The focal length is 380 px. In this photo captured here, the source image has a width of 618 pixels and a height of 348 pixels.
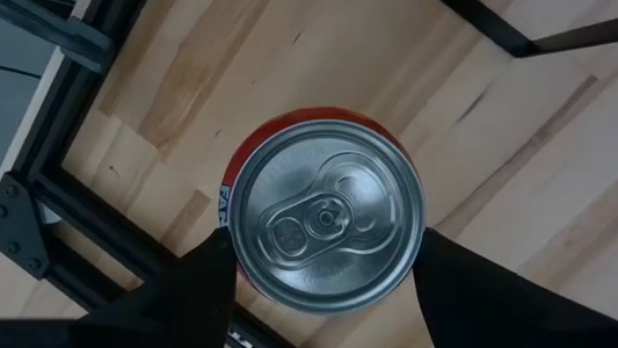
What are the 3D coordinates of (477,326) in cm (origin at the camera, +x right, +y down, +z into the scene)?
(3.2, 2.9, 7.2)

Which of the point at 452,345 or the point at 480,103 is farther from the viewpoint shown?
the point at 480,103

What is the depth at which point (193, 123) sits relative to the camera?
24.9 centimetres

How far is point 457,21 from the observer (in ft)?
0.708

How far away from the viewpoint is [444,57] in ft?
0.725

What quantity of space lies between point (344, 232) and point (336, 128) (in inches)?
1.13

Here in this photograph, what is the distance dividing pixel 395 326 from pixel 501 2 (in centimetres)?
21.1

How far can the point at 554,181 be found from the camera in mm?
227

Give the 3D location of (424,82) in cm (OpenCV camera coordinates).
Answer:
(6.8, -5.3, 22.5)

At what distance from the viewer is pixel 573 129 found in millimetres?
220

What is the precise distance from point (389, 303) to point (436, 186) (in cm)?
8.7

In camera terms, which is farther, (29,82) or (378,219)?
(29,82)

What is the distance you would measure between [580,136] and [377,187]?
18.2 cm

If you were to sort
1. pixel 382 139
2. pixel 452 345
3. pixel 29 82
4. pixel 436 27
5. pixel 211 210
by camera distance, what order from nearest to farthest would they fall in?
pixel 452 345 → pixel 382 139 → pixel 436 27 → pixel 211 210 → pixel 29 82

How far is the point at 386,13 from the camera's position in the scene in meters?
0.220

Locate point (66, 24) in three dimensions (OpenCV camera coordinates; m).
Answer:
(-0.143, -0.088, 0.215)

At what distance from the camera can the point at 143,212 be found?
268 mm

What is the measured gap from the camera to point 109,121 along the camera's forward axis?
0.256 metres

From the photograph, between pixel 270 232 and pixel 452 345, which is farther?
pixel 270 232

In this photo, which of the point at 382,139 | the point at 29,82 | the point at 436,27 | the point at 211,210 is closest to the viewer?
the point at 382,139

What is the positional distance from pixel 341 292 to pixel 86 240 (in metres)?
0.253

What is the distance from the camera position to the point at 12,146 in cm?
26.7

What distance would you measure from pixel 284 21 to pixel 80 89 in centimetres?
14.0
